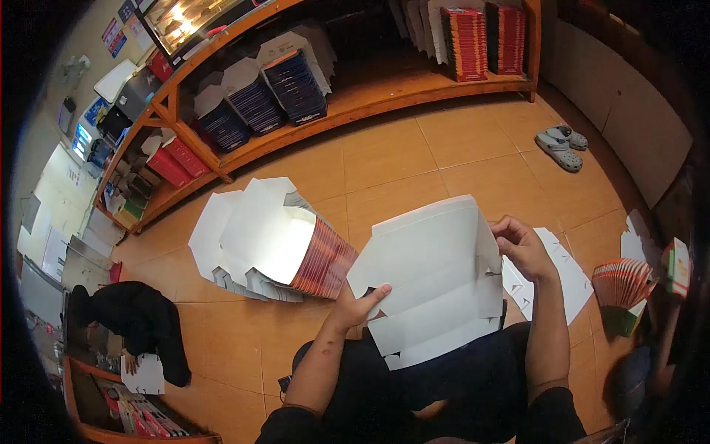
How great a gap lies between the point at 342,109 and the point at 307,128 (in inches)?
7.93

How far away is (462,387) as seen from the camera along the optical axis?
475 mm

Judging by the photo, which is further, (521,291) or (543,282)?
(521,291)

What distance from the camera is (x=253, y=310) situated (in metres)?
0.799

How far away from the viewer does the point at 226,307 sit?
84.5cm

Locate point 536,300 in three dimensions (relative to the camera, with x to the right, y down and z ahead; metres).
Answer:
(0.307, 0.135, 0.298)

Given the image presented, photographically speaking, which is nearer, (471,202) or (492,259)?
(471,202)

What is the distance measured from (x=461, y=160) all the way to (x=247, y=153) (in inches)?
46.44

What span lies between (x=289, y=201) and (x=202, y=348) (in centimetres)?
90.9

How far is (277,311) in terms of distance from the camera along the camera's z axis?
2.584ft

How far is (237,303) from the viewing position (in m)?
0.843

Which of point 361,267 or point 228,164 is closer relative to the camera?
point 361,267

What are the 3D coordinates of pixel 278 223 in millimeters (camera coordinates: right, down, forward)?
(-212, -2, 545)

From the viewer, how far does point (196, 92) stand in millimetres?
925

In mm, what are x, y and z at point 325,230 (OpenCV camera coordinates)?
(-90, 15, 552)

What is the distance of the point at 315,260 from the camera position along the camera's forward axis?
1.748 feet

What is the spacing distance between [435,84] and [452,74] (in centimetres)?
11.2

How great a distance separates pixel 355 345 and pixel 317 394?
0.128 metres

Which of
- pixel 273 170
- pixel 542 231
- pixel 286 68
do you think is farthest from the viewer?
pixel 273 170

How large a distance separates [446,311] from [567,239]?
1.991ft

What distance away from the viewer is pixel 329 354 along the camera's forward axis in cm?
35.6

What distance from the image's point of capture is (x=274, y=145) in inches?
44.86

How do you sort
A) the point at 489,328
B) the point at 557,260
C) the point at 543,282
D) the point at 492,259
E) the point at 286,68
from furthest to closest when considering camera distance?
1. the point at 286,68
2. the point at 557,260
3. the point at 489,328
4. the point at 492,259
5. the point at 543,282
